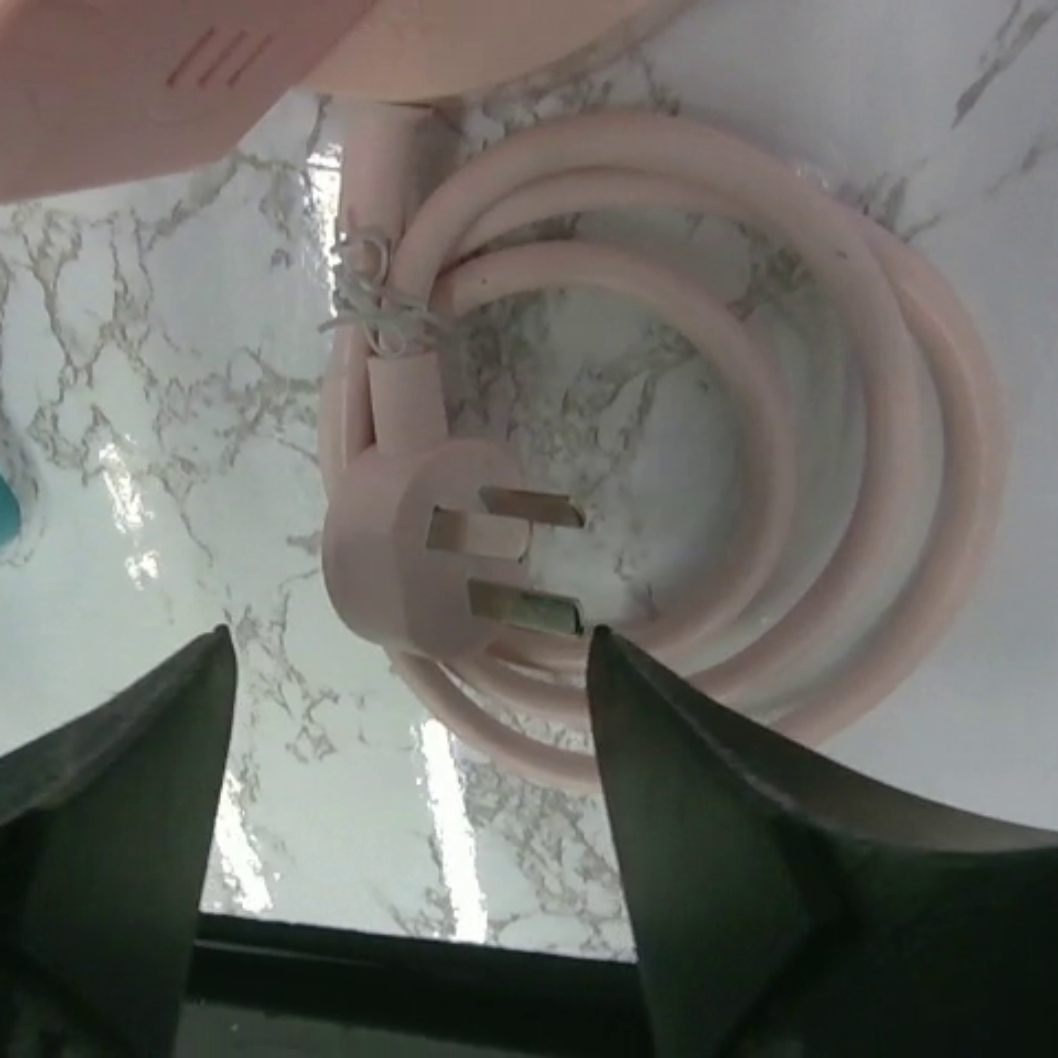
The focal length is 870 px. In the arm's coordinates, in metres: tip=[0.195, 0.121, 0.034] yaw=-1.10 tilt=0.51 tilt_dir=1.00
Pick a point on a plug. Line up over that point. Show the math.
Plug: at (433, 512)
Where the gripper would land: (444, 586)
Gap right in the image ≈ 0.006 m
Gap up in the image ≈ 0.029 m
Image right, in the arm's axes = (cos(yaw), sin(yaw)) = (cos(-1.10), sin(-1.10)) = (0.454, -0.891)
Image up, in the arm's axes = (-sin(yaw), cos(yaw)) = (0.891, 0.454)
Move = gap right · image right + gap up · image up = 0.006 · (0.454, -0.891) + 0.029 · (0.891, 0.454) = (0.029, 0.008) m
Target = tip + move = (0.195, 0.121) + (0.029, 0.008) = (0.224, 0.129) m
Length of the move = √(0.029² + 0.008²) = 0.030 m
Already lined up (within 0.02 m)? 0.030 ≥ 0.02, so no
